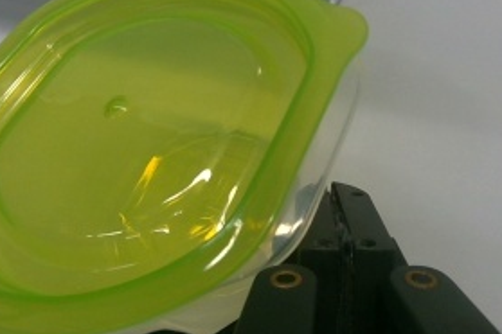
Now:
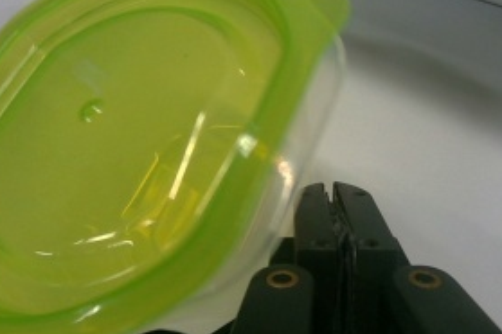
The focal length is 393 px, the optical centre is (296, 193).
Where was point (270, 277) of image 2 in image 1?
on the gripper
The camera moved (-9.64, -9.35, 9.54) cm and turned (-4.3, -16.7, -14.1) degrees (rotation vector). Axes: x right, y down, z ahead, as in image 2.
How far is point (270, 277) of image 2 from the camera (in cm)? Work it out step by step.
Same point in image 1: it moves with the camera, so can't triangulate
Depth: about 7.3 cm
